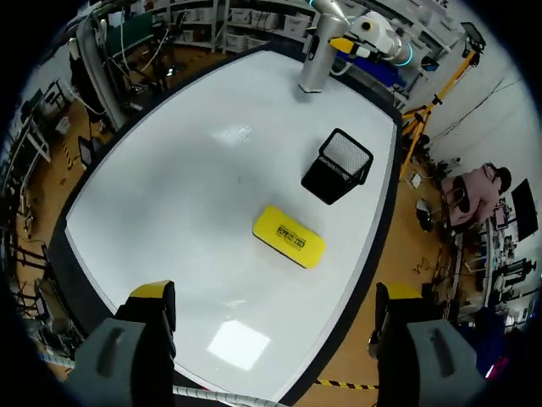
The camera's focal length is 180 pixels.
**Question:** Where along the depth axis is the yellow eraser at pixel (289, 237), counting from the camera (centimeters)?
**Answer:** 25.9cm

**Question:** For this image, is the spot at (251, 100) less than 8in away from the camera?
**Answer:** No

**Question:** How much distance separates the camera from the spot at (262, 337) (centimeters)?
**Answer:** 22.1cm

